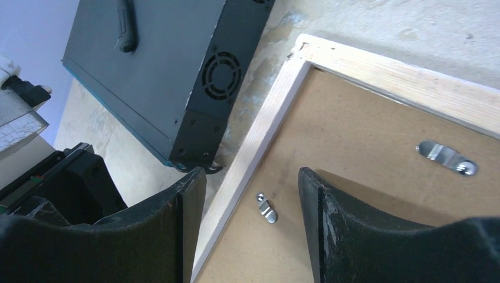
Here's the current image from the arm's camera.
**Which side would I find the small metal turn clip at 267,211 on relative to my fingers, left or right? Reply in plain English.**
Measured against the claw, the small metal turn clip at 267,211 lies right.

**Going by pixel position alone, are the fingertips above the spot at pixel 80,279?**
Yes.

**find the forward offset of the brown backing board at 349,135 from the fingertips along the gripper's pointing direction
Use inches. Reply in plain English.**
In the gripper's forward direction, the gap from the tips to the brown backing board at 349,135 measures 0.4 inches.

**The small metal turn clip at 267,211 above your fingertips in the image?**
No.

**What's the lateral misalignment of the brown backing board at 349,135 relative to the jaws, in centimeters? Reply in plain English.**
The horizontal offset in the image from the tool tip to the brown backing board at 349,135 is 5.4 centimeters to the right.

